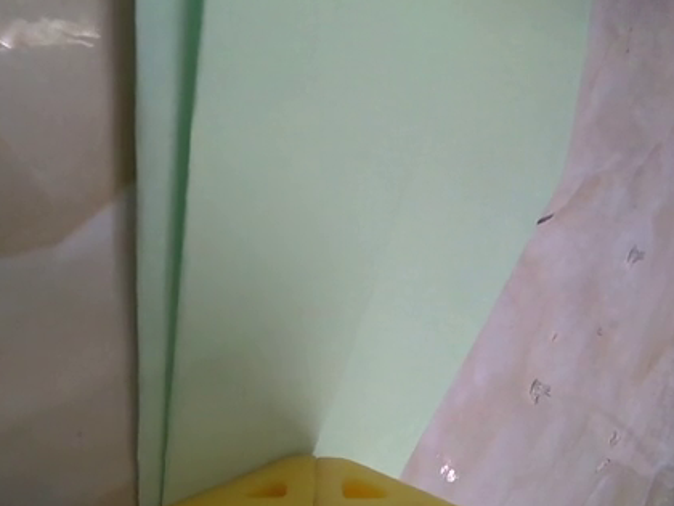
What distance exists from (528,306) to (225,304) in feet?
0.268

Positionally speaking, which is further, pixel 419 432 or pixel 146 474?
pixel 419 432

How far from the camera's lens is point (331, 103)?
0.077 m

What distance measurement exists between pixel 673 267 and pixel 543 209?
0.109 meters

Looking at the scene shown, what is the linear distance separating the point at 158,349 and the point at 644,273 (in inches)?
6.39

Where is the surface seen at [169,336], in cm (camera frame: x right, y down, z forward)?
(-1.8, 0.9, 6.9)

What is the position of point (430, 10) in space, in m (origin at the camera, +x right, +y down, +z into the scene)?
(0.013, -0.032, 0.085)

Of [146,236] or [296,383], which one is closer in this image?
[146,236]

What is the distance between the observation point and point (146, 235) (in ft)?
0.208

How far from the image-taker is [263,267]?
0.076 m

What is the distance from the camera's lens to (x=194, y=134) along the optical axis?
64mm

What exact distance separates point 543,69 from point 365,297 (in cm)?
5.3

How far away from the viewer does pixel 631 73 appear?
14.1 centimetres

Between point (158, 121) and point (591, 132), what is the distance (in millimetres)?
103

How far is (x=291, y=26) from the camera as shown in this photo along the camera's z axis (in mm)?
69

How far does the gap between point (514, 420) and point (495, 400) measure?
0.014m

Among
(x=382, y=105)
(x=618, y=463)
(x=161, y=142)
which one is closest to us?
(x=161, y=142)

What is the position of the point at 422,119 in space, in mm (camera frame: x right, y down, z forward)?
(12, -19, 91)

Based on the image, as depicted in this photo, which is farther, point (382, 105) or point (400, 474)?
point (400, 474)

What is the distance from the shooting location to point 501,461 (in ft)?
0.483

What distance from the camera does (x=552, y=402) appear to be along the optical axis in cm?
16.1

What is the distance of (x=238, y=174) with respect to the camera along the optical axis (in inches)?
2.73

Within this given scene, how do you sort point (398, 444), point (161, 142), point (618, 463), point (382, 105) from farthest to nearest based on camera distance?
point (618, 463) > point (398, 444) > point (382, 105) > point (161, 142)
